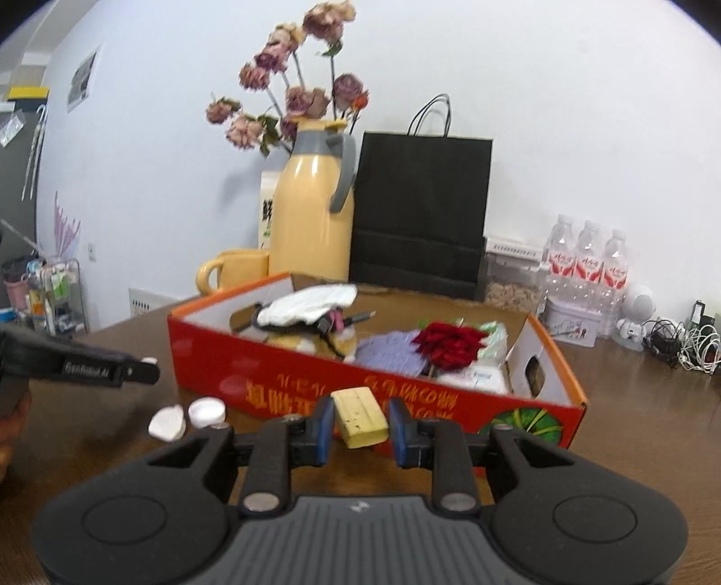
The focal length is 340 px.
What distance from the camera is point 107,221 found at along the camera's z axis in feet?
3.52

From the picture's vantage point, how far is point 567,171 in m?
0.53

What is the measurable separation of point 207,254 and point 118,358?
844mm

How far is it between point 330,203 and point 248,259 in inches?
6.53

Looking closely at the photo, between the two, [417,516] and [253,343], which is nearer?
[417,516]

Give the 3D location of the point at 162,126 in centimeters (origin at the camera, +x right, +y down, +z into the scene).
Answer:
(-68.2, -68.2, 84.8)

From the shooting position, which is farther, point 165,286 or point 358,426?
point 165,286

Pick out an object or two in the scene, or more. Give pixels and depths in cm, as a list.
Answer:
- pale yellow block [361, 416]: 13.2 cm
- open red cardboard box [316, 383]: 21.7 cm

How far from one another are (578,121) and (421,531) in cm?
76.9

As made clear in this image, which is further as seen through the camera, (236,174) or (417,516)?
(236,174)

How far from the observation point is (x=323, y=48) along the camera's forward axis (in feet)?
2.02

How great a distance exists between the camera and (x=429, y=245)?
576 millimetres

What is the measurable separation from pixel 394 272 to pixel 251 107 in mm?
617

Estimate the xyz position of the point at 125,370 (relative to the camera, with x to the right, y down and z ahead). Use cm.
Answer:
(-14.0, 2.7, 16.2)

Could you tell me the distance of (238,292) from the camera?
34.1cm

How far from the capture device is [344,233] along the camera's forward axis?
0.52 m

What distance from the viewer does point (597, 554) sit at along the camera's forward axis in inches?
1.34

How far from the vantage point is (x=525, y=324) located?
1.212 feet
